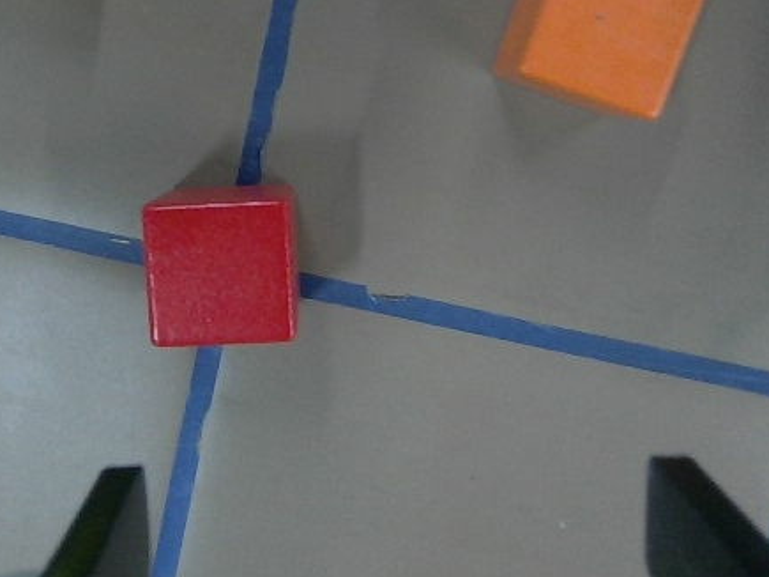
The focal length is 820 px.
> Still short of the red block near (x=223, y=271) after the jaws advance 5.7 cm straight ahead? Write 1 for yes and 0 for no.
1
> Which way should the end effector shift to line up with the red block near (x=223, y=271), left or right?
left
